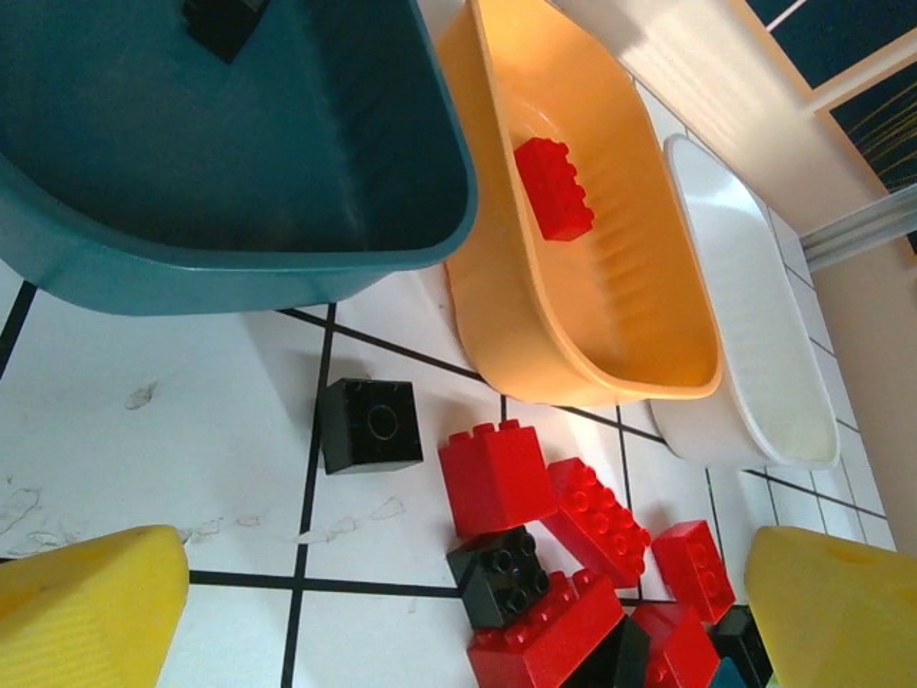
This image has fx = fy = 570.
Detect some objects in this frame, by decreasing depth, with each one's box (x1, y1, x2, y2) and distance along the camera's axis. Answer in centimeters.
- white plastic bin: [652, 136, 840, 470], 45.1 cm
- orange plastic bin: [438, 0, 721, 406], 37.1 cm
- red toy brick: [514, 138, 595, 241], 35.6 cm
- black toy brick: [711, 606, 772, 688], 31.6 cm
- red toy brick: [652, 520, 735, 624], 31.0 cm
- red toy brick: [542, 459, 650, 588], 27.3 cm
- red toy brick: [632, 603, 719, 688], 26.2 cm
- red toy brick: [438, 420, 557, 538], 22.6 cm
- black toy brick: [447, 526, 550, 629], 22.5 cm
- red toy brick: [469, 569, 623, 688], 21.6 cm
- black toy brick: [318, 378, 423, 474], 20.5 cm
- teal plastic bin: [0, 0, 477, 315], 20.2 cm

